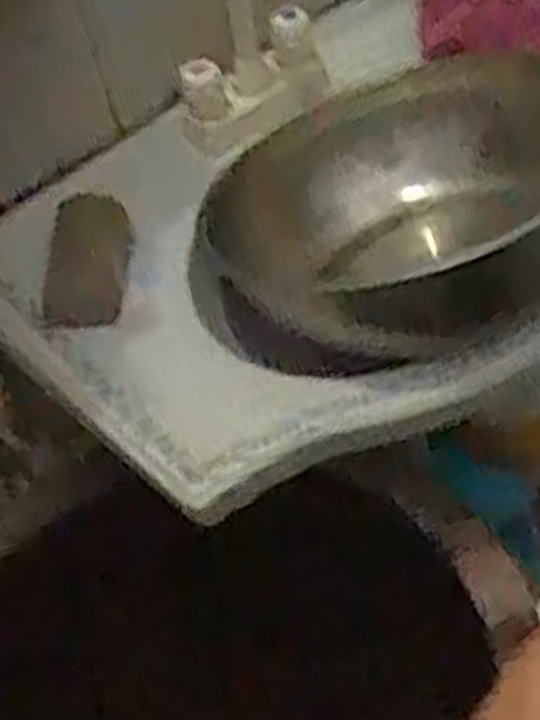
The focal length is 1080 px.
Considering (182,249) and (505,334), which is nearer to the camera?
(505,334)

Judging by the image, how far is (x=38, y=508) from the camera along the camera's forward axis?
42.10 inches

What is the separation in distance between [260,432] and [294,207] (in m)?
0.247

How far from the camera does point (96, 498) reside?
3.612 feet

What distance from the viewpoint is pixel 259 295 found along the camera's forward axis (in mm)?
917

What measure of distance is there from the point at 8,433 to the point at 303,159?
365 millimetres

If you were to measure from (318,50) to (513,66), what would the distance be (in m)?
0.171

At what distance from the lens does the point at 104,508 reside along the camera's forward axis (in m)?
1.109

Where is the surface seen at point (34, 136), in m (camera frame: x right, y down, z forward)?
(-0.187, -0.179, 0.910)

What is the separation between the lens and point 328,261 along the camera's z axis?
96.6 centimetres

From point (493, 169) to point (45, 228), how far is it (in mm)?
399

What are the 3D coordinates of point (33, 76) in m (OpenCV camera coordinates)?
(-0.174, -0.209, 0.842)

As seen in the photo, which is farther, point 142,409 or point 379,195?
point 379,195

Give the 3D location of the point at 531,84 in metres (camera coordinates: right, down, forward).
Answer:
(0.233, -0.245, 0.968)

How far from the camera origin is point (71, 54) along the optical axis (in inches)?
33.19

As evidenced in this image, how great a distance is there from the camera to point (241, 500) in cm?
78.5

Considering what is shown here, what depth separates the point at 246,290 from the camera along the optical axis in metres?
0.912

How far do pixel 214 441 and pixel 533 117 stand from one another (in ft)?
1.468

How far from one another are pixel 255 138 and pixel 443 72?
6.82 inches

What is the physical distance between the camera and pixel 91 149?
972 mm
